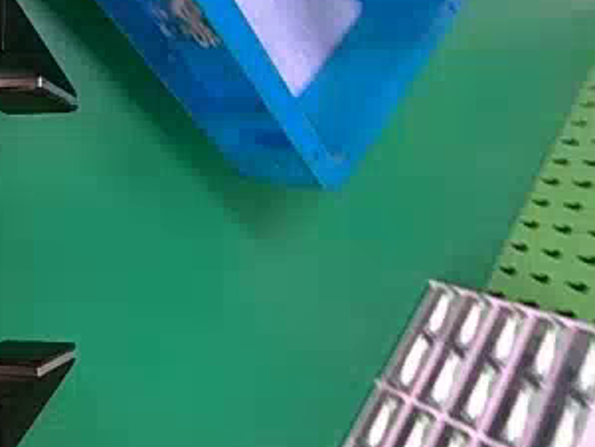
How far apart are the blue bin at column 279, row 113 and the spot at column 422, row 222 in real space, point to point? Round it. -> about 0.37 metres
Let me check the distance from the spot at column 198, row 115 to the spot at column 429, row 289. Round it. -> about 0.43 metres
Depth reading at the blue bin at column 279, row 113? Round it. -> about 0.26 metres
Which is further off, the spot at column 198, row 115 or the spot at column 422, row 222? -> the spot at column 422, row 222
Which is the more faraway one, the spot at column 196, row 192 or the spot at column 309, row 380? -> the spot at column 309, row 380
